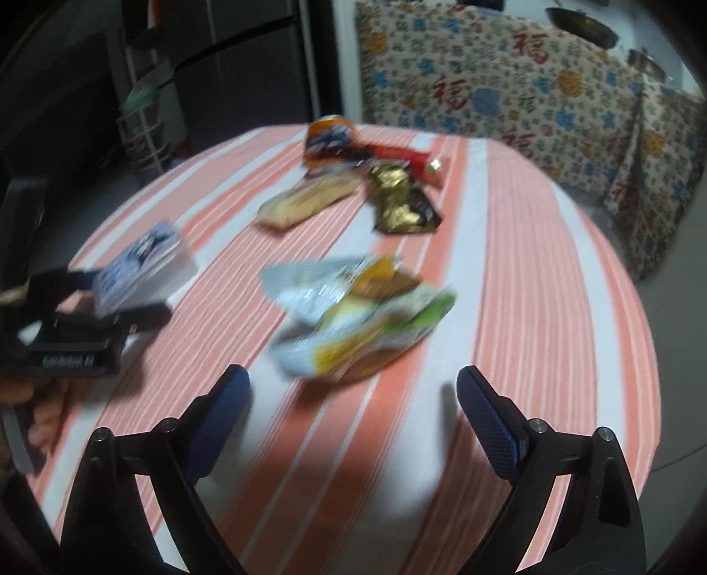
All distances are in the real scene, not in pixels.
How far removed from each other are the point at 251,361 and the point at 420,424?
0.299 feet

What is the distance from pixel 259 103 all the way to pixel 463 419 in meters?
1.21

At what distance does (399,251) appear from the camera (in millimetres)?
184

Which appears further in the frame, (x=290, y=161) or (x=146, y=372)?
(x=290, y=161)

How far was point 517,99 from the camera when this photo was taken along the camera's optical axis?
21.51 inches

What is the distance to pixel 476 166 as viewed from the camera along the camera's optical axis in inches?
10.60

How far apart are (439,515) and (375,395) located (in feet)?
0.21

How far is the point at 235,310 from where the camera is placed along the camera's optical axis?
6.19 inches

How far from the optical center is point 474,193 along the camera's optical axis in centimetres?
23.2

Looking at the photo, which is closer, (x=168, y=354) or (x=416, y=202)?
(x=168, y=354)

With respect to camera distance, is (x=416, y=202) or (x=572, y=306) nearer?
(x=572, y=306)

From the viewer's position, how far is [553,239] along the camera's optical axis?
0.18 meters

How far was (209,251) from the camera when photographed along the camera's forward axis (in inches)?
7.83

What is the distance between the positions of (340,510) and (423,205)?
0.641 ft

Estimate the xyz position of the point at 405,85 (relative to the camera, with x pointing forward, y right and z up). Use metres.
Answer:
(0.681, 0.172, 0.670)

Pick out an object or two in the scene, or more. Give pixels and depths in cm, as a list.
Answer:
- white wrapper [354, 319]: 9.7 cm

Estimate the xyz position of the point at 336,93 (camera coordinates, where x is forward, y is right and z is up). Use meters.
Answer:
(0.740, -0.053, 0.671)

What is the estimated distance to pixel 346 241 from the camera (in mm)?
193
